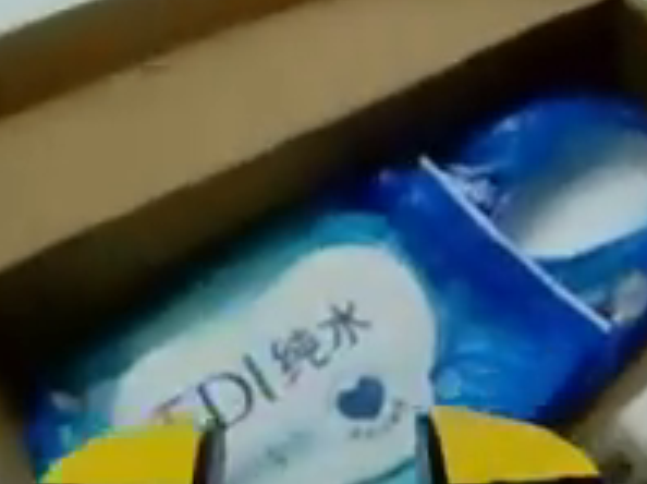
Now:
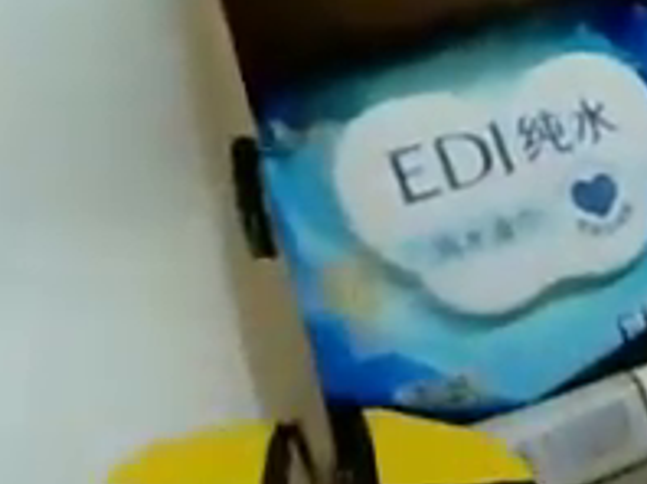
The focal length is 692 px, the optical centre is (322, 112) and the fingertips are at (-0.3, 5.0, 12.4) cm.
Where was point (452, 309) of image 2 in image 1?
out of view
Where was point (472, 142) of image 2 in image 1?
[231, 380]
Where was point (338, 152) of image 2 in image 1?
[115, 411]
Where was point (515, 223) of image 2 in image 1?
[287, 448]
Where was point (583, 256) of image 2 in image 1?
[362, 461]
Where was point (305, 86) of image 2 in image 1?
[73, 356]
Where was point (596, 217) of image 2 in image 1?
[367, 421]
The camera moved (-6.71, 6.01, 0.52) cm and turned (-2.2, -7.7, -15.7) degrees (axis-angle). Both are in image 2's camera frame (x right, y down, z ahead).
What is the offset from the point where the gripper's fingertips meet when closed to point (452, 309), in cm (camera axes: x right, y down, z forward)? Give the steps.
In image 1: out of view, so can't triangulate
Depth ≈ 18.6 cm
Right of the camera ≈ 3.6 cm
Down from the camera ≈ 5.5 cm
From the fingertips = (right, down, depth) - fingertips = (3.6, 5.5, 18.6) - (-0.3, 5.0, 12.4) = (3.9, 0.5, 6.2) cm
Between the fingers? no
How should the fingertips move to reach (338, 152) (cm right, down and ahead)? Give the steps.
In image 1: (115, 411)
Lens distortion: too large to triangulate
Depth ≈ 20.9 cm
Right of the camera = (x - centre x) * depth / focal length = (338 - 322) * 20.9 / 692 = 0.5 cm
Down from the camera = (y - centre y) * depth / focal length = (152 - 112) * 20.9 / 692 = 1.2 cm
From the fingertips = (right, down, depth) - fingertips = (0.5, 1.2, 20.9) - (-0.3, 5.0, 12.4) = (0.8, -3.8, 8.5) cm
Between the fingers? no
